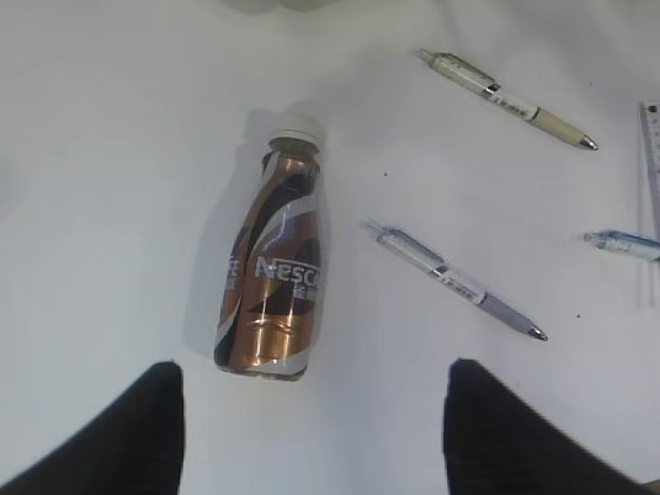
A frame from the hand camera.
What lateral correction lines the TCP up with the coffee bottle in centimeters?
left 2.1 centimetres

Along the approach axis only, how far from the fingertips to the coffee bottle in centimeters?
about 22.1 centimetres

